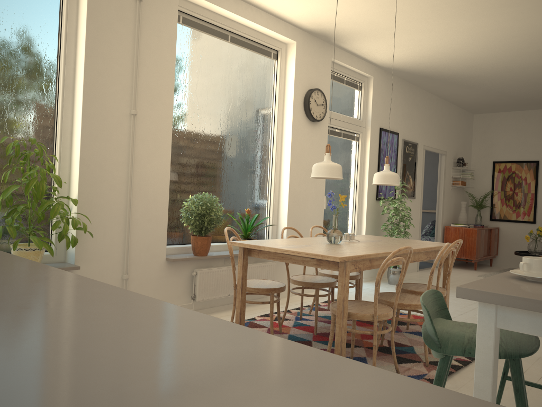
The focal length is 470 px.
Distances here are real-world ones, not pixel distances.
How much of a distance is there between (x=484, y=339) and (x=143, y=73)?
3.17m

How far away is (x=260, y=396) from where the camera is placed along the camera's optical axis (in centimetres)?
33

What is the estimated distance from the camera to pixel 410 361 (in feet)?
10.3

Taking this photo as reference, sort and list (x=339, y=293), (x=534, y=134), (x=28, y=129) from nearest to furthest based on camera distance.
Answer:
(x=339, y=293)
(x=28, y=129)
(x=534, y=134)

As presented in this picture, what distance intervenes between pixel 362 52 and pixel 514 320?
16.5 ft

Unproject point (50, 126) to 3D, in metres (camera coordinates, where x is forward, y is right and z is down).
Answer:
(3.31, -1.56, -0.51)

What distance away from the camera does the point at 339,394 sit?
1.11 feet

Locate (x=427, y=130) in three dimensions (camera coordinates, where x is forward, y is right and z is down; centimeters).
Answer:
(764, 255, -113)

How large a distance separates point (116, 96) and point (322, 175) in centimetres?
164

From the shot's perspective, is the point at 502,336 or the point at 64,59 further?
the point at 64,59

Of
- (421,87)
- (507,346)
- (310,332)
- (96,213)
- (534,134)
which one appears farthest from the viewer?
(534,134)

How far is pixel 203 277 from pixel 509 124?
7.21m

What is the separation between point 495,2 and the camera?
13.7 ft

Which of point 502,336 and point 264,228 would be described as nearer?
point 502,336

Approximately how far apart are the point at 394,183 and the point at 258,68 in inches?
77.6

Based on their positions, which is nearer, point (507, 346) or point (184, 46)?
point (507, 346)

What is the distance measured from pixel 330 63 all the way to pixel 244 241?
311 centimetres

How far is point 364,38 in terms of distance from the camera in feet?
17.3

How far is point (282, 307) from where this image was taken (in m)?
4.62

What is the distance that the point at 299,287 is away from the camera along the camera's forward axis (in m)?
4.02

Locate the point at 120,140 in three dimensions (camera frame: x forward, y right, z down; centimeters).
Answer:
(353, -113, -45)

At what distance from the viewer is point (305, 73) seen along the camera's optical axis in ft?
17.0

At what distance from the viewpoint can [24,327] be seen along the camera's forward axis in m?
0.46
